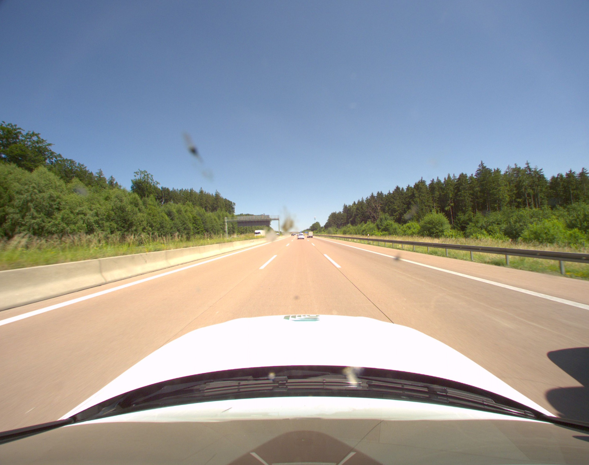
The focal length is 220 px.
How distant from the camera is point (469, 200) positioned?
247ft

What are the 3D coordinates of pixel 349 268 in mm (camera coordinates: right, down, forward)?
(2194, 1560, 9426)

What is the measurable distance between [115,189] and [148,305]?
65.8m

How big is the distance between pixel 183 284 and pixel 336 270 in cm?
552

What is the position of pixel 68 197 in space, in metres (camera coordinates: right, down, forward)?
(-37.96, -5.46, 36.34)

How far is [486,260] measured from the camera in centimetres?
1092

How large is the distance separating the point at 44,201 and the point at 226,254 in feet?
118

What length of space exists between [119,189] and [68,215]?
2514cm

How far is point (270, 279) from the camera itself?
744 cm

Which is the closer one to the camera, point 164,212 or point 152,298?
point 152,298

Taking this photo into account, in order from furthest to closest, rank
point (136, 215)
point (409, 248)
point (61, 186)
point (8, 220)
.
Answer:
1. point (136, 215)
2. point (61, 186)
3. point (8, 220)
4. point (409, 248)

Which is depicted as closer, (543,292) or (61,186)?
(543,292)

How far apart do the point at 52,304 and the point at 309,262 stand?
891 cm

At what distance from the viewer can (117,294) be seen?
585 cm

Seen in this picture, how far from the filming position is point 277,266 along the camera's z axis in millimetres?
10099

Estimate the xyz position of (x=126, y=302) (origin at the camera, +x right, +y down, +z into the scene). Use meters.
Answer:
(-4.01, 1.63, 5.11)

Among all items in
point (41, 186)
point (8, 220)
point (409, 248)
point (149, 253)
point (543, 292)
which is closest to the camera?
point (543, 292)

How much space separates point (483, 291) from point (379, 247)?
55.5ft

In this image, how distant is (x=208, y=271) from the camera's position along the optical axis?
9224 millimetres

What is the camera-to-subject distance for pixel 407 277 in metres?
7.31

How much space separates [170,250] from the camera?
438 inches

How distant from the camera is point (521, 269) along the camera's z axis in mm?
8428

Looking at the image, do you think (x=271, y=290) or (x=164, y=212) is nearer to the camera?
(x=271, y=290)
